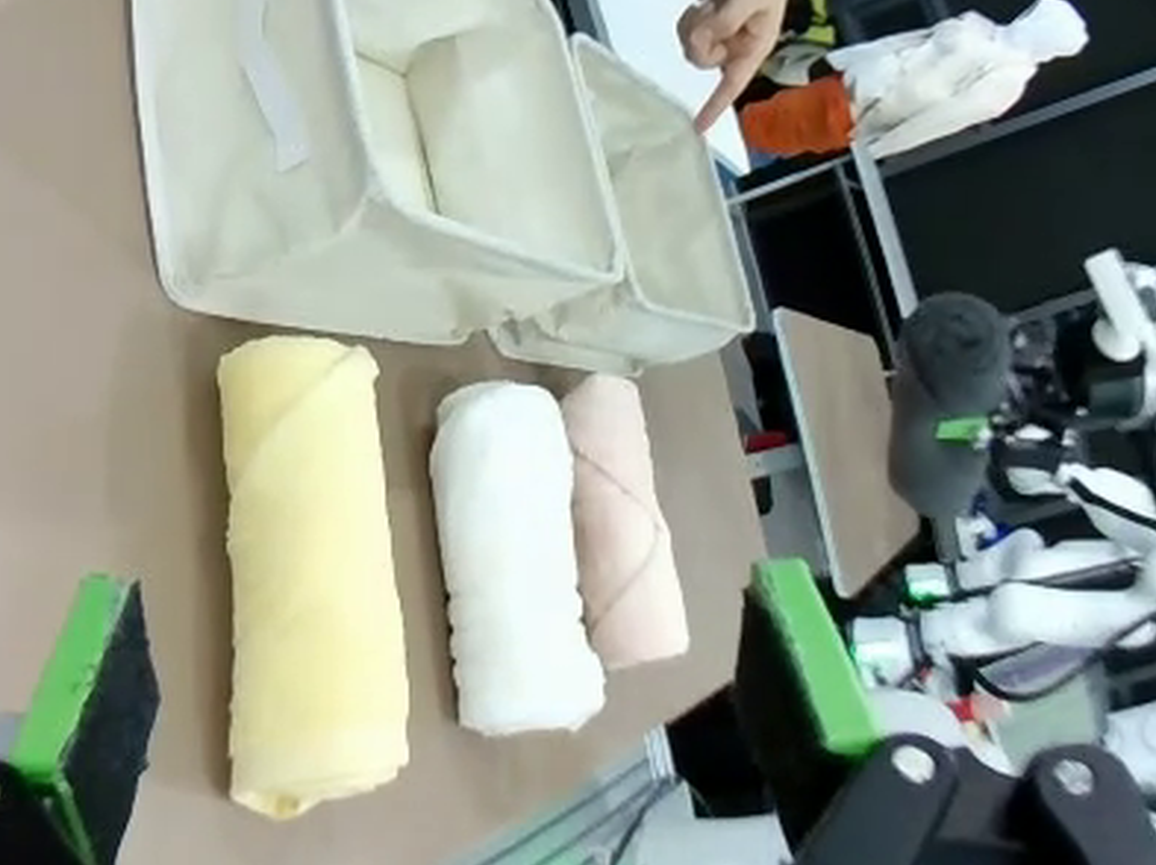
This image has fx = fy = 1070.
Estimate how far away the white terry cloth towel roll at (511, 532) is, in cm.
62.6
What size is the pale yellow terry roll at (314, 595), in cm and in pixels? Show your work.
True span ≈ 21.1 cm
Endpoints: (307, 338), (321, 803)
Apparent span = √((321 - 307)² + (803 - 338)²) = 465 px
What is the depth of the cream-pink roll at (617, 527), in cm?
77.8
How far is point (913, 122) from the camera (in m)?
2.88
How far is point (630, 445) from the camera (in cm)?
77.2
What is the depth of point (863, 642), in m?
1.98
